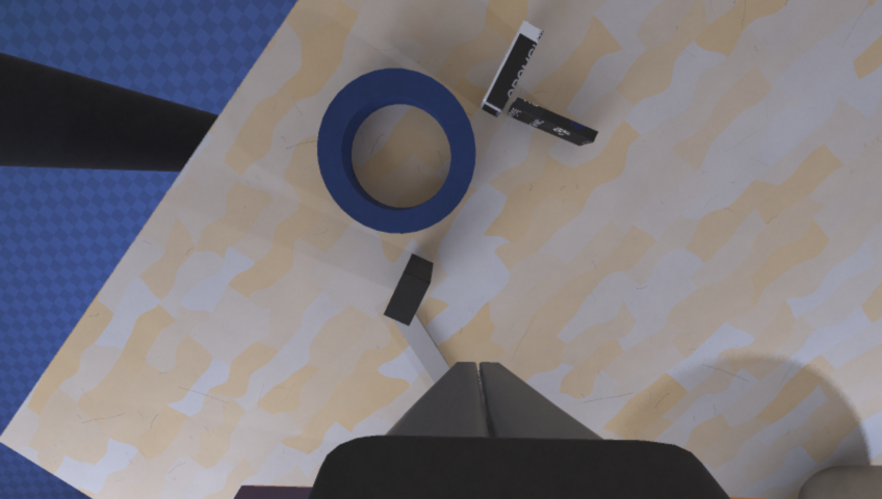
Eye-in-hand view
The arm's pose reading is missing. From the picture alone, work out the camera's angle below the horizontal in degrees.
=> 78
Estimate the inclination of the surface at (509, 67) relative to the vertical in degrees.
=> 89
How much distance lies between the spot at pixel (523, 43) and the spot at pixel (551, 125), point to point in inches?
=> 2
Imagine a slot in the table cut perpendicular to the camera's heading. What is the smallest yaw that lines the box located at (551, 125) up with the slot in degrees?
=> 21
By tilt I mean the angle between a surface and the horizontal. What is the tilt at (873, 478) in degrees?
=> 52
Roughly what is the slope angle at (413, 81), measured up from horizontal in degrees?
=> 0
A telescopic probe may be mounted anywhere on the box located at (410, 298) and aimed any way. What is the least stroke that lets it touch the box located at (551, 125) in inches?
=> 5
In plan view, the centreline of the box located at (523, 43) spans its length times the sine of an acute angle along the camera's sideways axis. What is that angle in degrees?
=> 23
